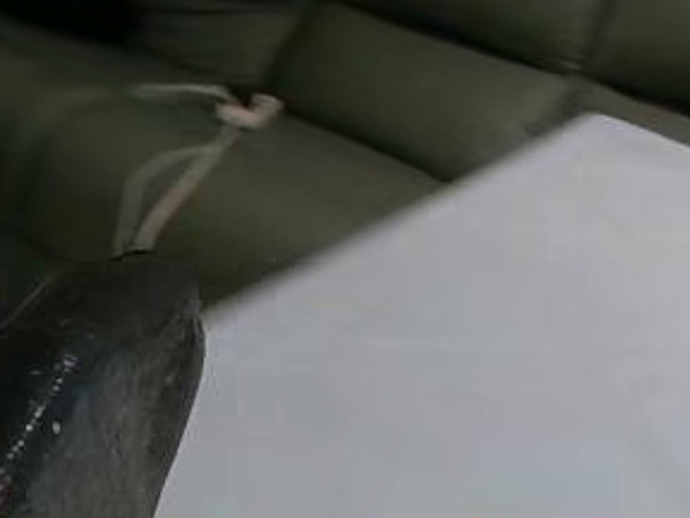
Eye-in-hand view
Question: 4 centimeters — is pixel column 154, row 394 closer than that to the camera?
Answer: no

Question: 80 centimeters — is pixel column 552, row 348 closer than that to the camera?
Answer: yes

Question: 10 centimeters — is pixel column 85, row 351 closer than that to the camera?
Answer: yes

Question: 20 centimeters — is pixel column 255, row 452 closer than that to the camera?
Answer: no

Question: 90 centimeters — is pixel column 569, row 368 closer than that to the camera?
Answer: yes

Question: 52 centimeters — is pixel column 566, row 399 closer than that to the camera?
Answer: yes

Question: How far is pixel column 271, row 396 from me, looking through this camera? Roughly is fine.
Answer: 28 centimeters

